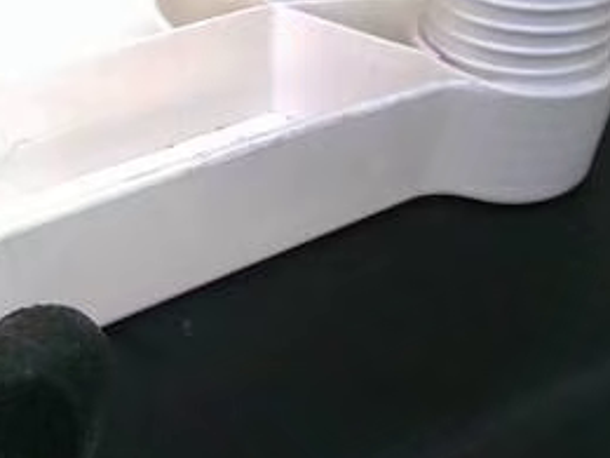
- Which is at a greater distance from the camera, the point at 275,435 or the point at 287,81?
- The point at 287,81 is further.
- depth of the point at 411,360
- 0.204 m from the camera.
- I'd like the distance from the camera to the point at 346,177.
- Roughly 0.225 m.
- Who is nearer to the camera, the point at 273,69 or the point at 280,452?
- The point at 280,452 sits closer.
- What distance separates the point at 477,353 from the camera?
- I'd say 0.208 m.
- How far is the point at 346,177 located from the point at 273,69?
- About 0.040 m apart.
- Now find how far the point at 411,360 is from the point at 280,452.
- 0.037 m
